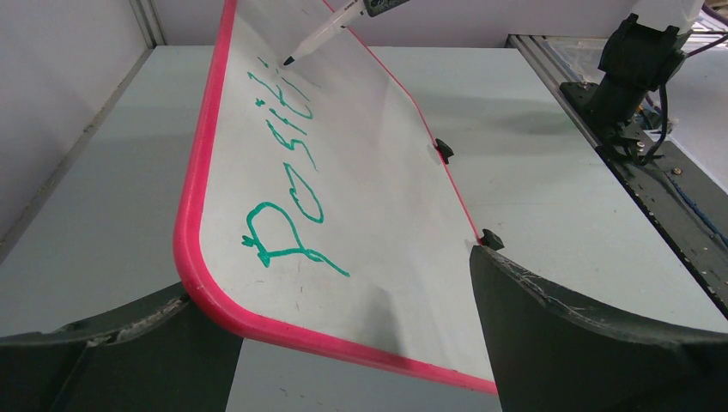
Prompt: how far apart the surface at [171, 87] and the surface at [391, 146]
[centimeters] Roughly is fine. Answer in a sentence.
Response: It comes to 46 centimeters.

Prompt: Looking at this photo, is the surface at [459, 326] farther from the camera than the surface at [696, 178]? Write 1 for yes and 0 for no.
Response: 0

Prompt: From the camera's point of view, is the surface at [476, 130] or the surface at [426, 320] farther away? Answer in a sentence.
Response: It would be the surface at [476, 130].

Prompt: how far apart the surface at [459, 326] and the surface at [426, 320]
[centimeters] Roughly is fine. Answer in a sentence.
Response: That's roughly 4 centimeters.

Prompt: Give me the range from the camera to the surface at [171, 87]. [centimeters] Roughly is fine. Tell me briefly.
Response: Close to 59 centimeters.

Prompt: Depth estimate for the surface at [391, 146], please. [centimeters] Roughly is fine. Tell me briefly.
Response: Roughly 32 centimeters.

